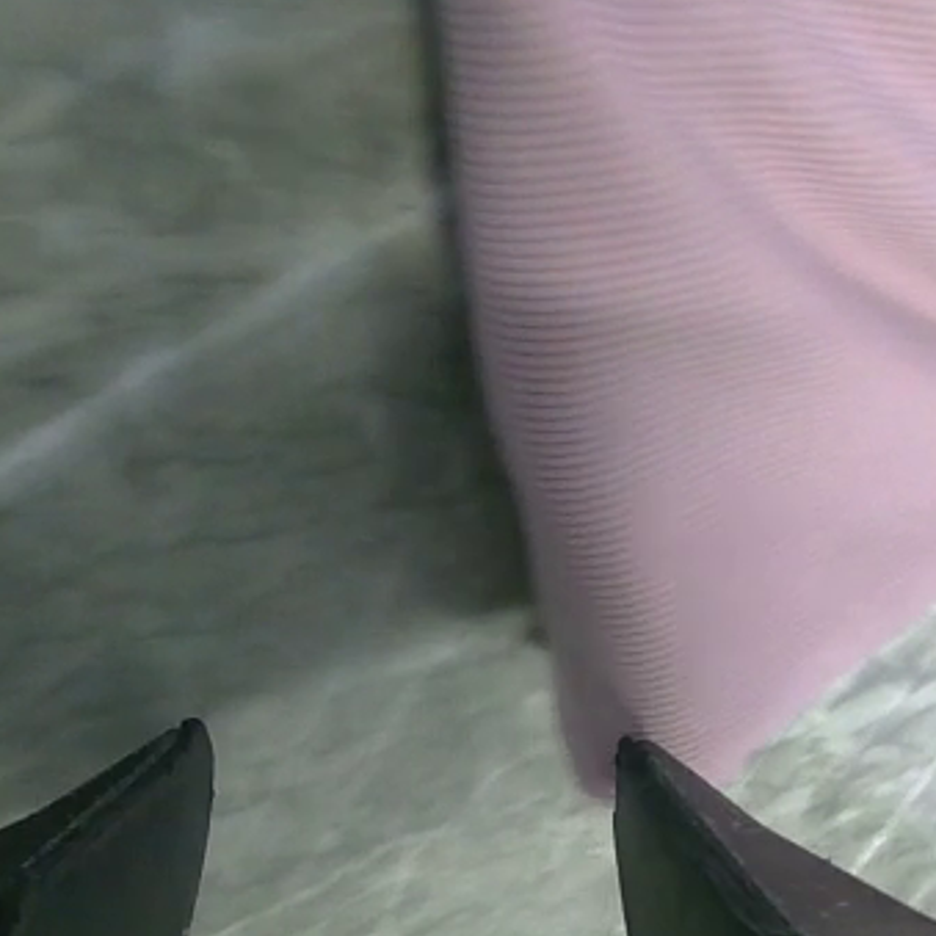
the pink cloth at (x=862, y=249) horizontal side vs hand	right
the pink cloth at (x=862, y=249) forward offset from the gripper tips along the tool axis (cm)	5.9
